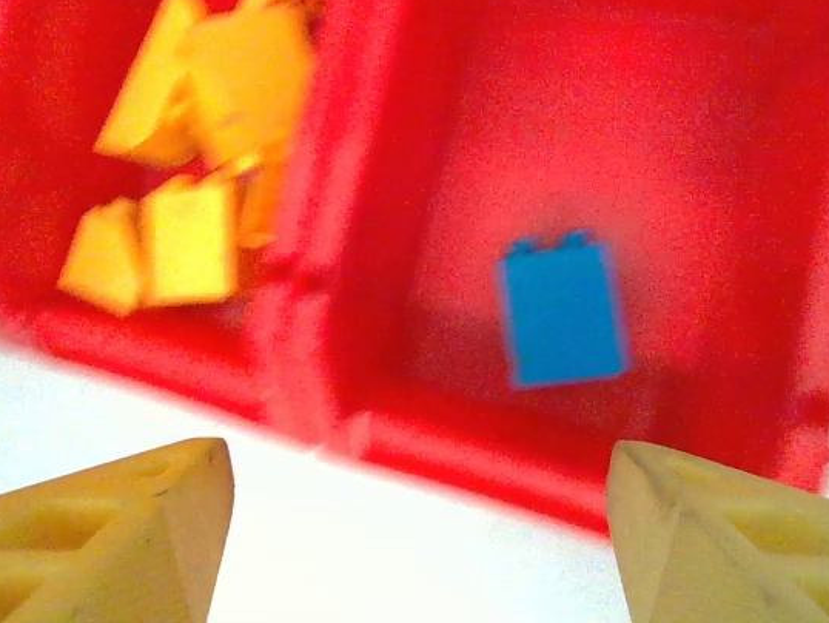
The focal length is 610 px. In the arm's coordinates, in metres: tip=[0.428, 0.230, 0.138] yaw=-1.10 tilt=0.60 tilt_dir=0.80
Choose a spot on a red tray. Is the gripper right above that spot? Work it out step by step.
Red tray: at (384, 423)
Going straight down, the gripper lands at: (492, 384)
Error right in the picture ≈ -0.027 m
Error up in the picture ≈ -0.007 m
Picture right, in the arm's axes = (cos(yaw), sin(yaw)) = (cos(-1.10), sin(-1.10)) = (0.454, -0.891)
Picture up, in the arm's axes = (-sin(yaw), cos(yaw)) = (0.891, 0.454)
Move = error right × picture right + error up × picture up = -0.027 × (0.454, -0.891) + (-0.007) × (0.891, 0.454) = (-0.018, 0.021) m
Target = tip + move = (0.428, 0.230) + (-0.018, 0.021) = (0.410, 0.251) m
Distance to move = √((-0.018)² + 0.021²) = 0.028 m
Lined up (within 0.02 m)? 0.028 ≥ 0.02, so no
